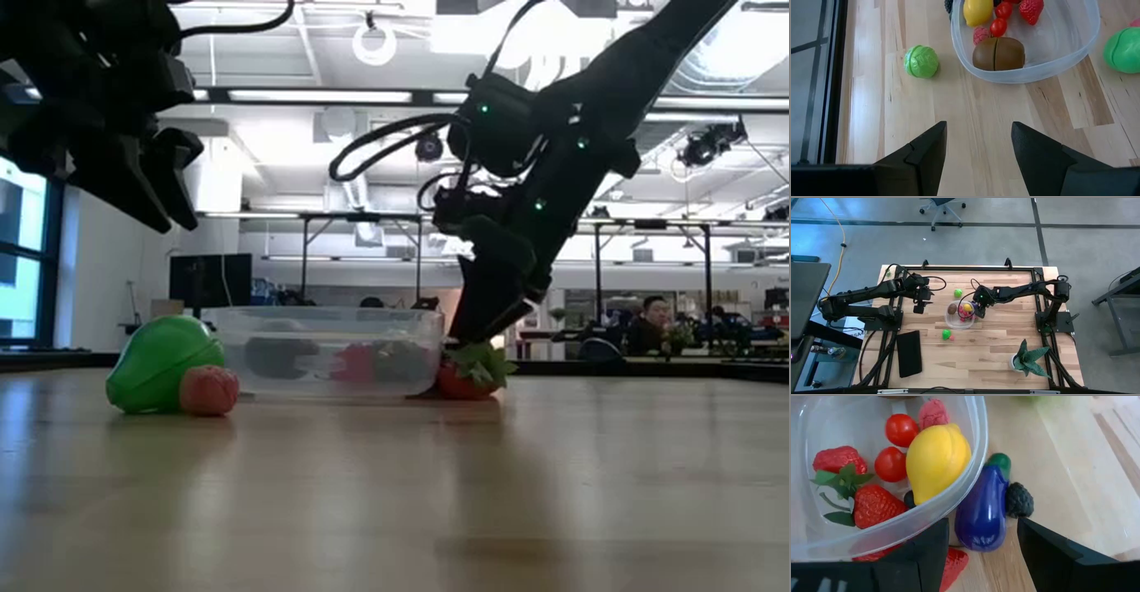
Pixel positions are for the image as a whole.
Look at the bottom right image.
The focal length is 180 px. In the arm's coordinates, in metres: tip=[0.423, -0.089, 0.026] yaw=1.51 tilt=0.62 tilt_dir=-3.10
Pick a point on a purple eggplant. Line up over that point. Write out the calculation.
Purple eggplant: pixel (981, 513)
Spot straight below the gripper: (985, 525)
Error right in the picture ≈ -0.002 m
Error up in the picture ≈ 0.008 m
Picture right, in the arm's axes = (cos(yaw), sin(yaw)) = (cos(1.51), sin(1.51)) = (0.061, 0.998)
Picture up, in the arm's axes = (-sin(yaw), cos(yaw)) = (-0.998, 0.061)
Move = error right · picture right + error up · picture up = -0.002 · (0.061, 0.998) + 0.008 · (-0.998, 0.061) = (-0.008, -0.002) m
New position = tip + move = (0.423, -0.089) + (-0.008, -0.002) = (0.415, -0.091) m
Length of the move = √((-0.008)² + (-0.002)²) = 0.008 m
Lined up before the move (within 0.02 m)? 0.008 < 0.02, so yes
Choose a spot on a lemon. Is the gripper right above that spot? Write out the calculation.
Lemon: pixel (936, 458)
Spot straight below the gripper: (985, 525)
Error right in the picture ≈ -0.028 m
Error up in the picture ≈ 0.038 m
Picture right, in the arm's axes = (cos(yaw), sin(yaw)) = (cos(1.51), sin(1.51)) = (0.061, 0.998)
Picture up, in the arm's axes = (-sin(yaw), cos(yaw)) = (-0.998, 0.061)
Move = error right · picture right + error up · picture up = -0.028 · (0.061, 0.998) + 0.038 · (-0.998, 0.061) = (-0.040, -0.026) m
New position = tip + move = (0.423, -0.089) + (-0.040, -0.026) = (0.383, -0.115) m
Length of the move = √((-0.040)² + (-0.026)²) = 0.048 m
Lined up (within 0.02 m)? 0.048 ≥ 0.02, so no
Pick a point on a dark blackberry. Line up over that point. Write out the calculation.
Dark blackberry: pixel (1019, 499)
Spot straight below the gripper: (985, 525)
Error right in the picture ≈ 0.023 m
Error up in the picture ≈ 0.017 m
Picture right, in the arm's axes = (cos(yaw), sin(yaw)) = (cos(1.51), sin(1.51)) = (0.061, 0.998)
Picture up, in the arm's axes = (-sin(yaw), cos(yaw)) = (-0.998, 0.061)
Move = error right · picture right + error up · picture up = 0.023 · (0.061, 0.998) + 0.017 · (-0.998, 0.061) = (-0.016, 0.024) m
New position = tip + move = (0.423, -0.089) + (-0.016, 0.024) = (0.407, -0.065) m
Length of the move = √((-0.016)² + 0.024²) = 0.029 m
Lined up before the move (within 0.02 m)? 0.029 ≥ 0.02, so no
